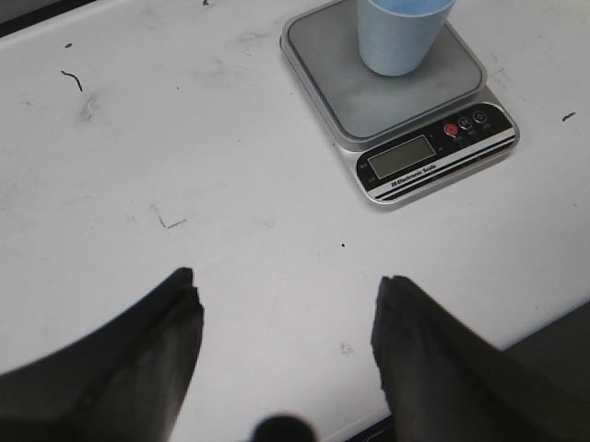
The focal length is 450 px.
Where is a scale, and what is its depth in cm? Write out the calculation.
Pixel: (420, 129)
Endpoints: (328, 126), (469, 48)
Span in pixels = √((469 − 328)² + (126 − 48)²) = 161 px
Actual span ≈ 14.5 cm
Depth = focal length × actual span ÷ span in pixels = 450 × 14.5 ÷ 161 = 40.5 cm
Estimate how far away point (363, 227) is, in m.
0.38
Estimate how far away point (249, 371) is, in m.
0.34
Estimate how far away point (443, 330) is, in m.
0.09
